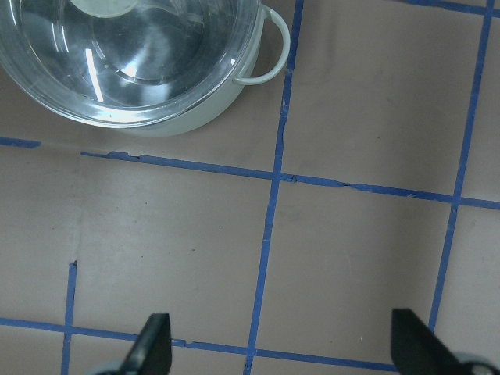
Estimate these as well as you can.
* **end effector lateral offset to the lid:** left by 0.17 metres
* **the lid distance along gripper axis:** 0.26 metres
